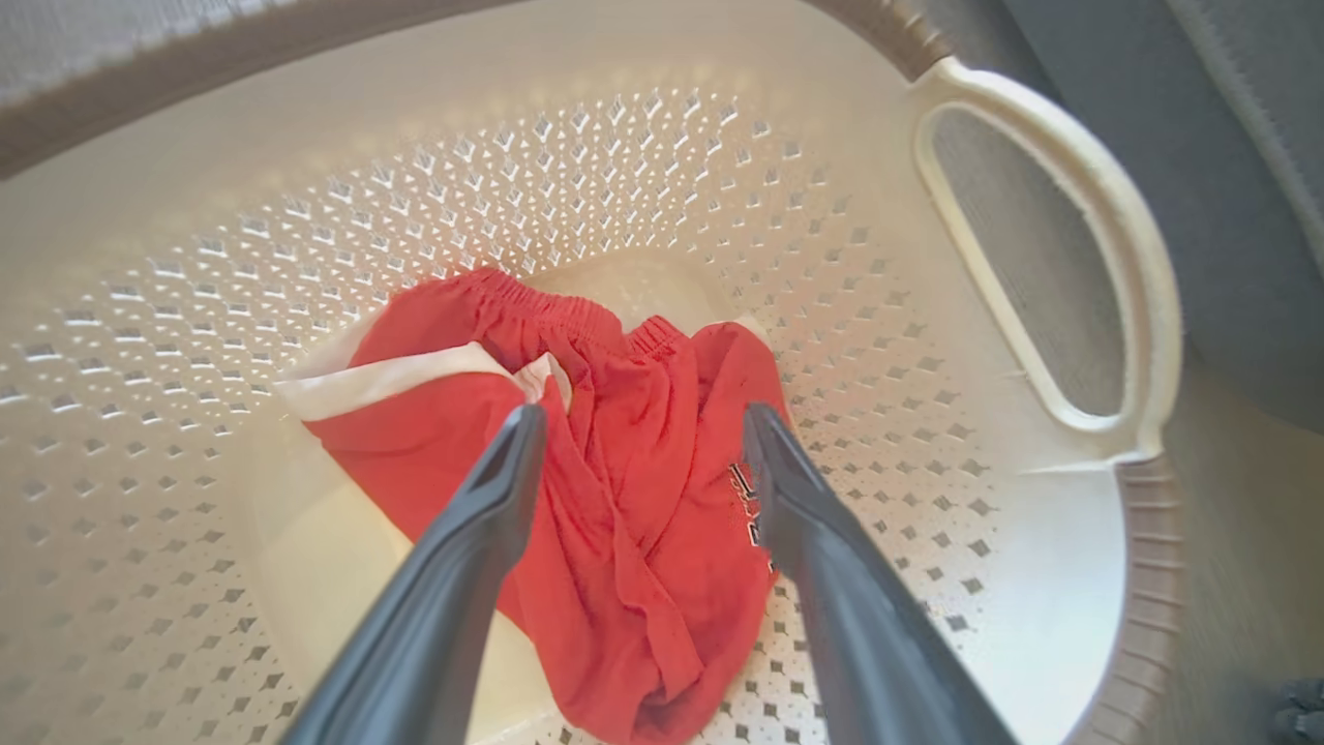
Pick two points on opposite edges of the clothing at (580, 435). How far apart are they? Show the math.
Real span: about 18.6 cm
Opposite edges: (442, 281), (757, 633)
Apparent span = sqrt((757 - 442)^2 + (633 - 281)^2) = 472 px
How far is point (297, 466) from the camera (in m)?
0.213
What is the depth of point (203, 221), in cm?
12.4
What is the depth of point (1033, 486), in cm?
13.9
